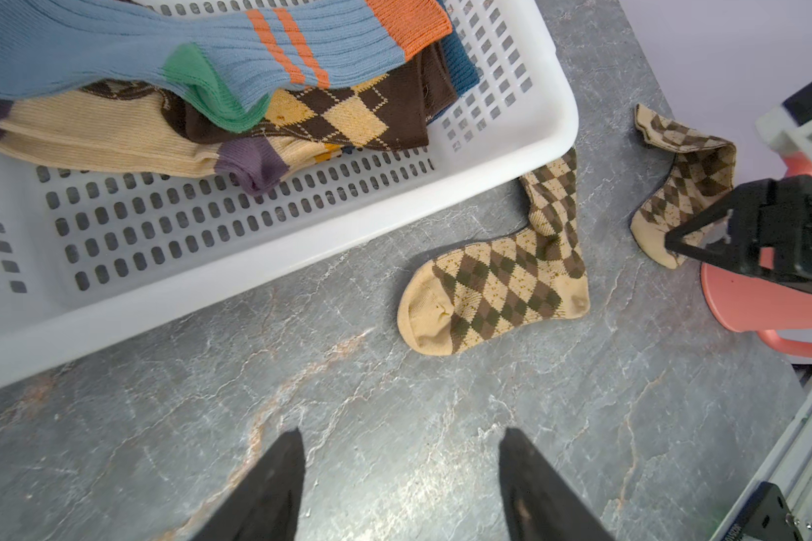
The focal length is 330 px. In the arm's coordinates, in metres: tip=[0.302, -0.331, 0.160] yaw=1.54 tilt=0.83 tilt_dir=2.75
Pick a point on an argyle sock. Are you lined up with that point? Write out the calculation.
Argyle sock: pixel (514, 281)
Where the gripper would land if lowered straight down: (317, 405)
Error right in the image ~ 0.159 m
Error up in the image ~ 0.089 m
Image right, in the arm's axes = (cos(yaw), sin(yaw)) = (cos(1.54), sin(1.54)) = (0.031, 1.000)
Image up, in the arm's axes = (-sin(yaw), cos(yaw)) = (-1.000, 0.031)
Move = error right * image right + error up * image up = 0.159 * (0.031, 1.000) + 0.089 * (-1.000, 0.031) = (-0.084, 0.162) m
Goal = tip + move = (0.302, -0.331) + (-0.084, 0.162) = (0.218, -0.169) m
Distance to move = sqrt((-0.084)**2 + 0.162**2) = 0.182 m
Lined up (within 0.02 m)? 0.182 >= 0.02, so no
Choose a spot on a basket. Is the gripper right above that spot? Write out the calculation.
Basket: pixel (62, 260)
Where the gripper would land if lowered straight down: (317, 405)
Error right in the image ~ -0.148 m
Error up in the image ~ 0.077 m
Image right, in the arm's axes = (cos(yaw), sin(yaw)) = (cos(1.54), sin(1.54)) = (0.031, 1.000)
Image up, in the arm's axes = (-sin(yaw), cos(yaw)) = (-1.000, 0.031)
Move = error right * image right + error up * image up = -0.148 * (0.031, 1.000) + 0.077 * (-1.000, 0.031) = (-0.082, -0.146) m
Goal = tip + move = (0.302, -0.331) + (-0.082, -0.146) = (0.220, -0.477) m
Distance to move = sqrt((-0.082)**2 + (-0.146)**2) = 0.167 m
Lined up (within 0.02 m)? 0.167 >= 0.02, so no
